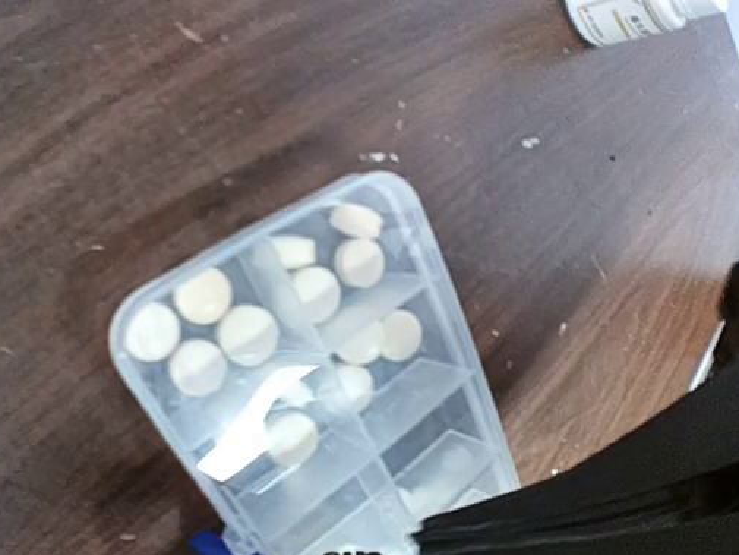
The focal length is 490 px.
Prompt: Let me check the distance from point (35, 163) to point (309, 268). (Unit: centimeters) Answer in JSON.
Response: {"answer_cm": 6.0}

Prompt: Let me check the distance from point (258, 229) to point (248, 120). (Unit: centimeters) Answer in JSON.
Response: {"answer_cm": 2.4}

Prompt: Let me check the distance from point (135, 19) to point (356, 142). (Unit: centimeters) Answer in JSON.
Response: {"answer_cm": 5.8}

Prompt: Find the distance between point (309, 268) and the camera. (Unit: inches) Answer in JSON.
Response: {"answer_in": 4.1}

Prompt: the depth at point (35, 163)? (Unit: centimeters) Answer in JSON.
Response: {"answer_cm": 7.7}

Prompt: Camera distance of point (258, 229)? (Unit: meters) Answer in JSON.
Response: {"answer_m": 0.098}

